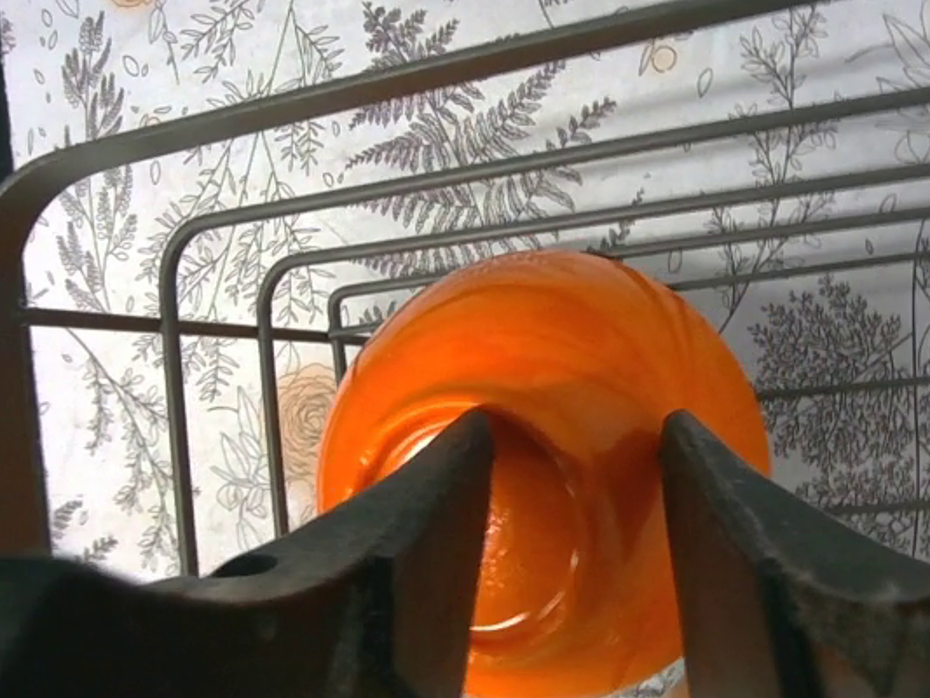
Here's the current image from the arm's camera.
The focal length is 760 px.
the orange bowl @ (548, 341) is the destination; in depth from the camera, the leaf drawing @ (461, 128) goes closer
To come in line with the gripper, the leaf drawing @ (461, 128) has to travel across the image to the right.
